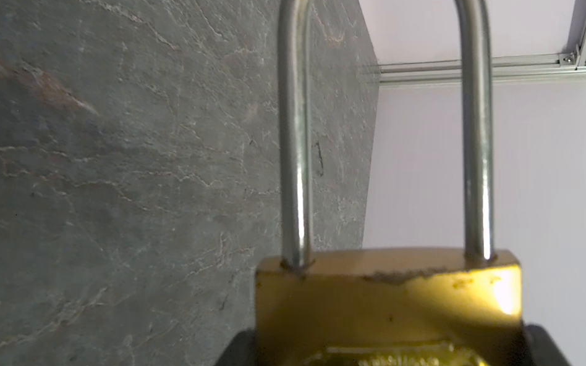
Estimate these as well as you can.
Compute the norm of the vector from the surface at column 552, row 239 to the surface at column 333, row 329. Answer in centimeters. -> ~66.5 cm
Compute the norm of the vector from the surface at column 444, row 299 to the surface at column 432, row 107. Answer in centimeters. -> ~73.3 cm
Compute the norm of the vector from the surface at column 224, row 206 to the surface at column 59, row 147. Answer in centimeters. -> ~13.1 cm
Where along the depth axis is the surface at column 59, row 147, counting from the camera? Answer in centimeters. -> Looks like 20.7 cm.
Can you tell me which is farther away, the surface at column 444, row 299 or the surface at column 224, row 206? -> Looks like the surface at column 224, row 206.
Looking at this photo, would you say the surface at column 552, row 239 is nearer to the camera than the surface at column 333, row 329? Reply YES or NO. -> NO
Give the depth of the surface at column 382, row 75 relative to the camera. Answer in centimeters. -> It's about 79.8 cm away.
Please tell me the depth of the surface at column 432, row 107 as seen from the camera. Answer in centimeters. -> The surface at column 432, row 107 sits about 75.9 cm away.
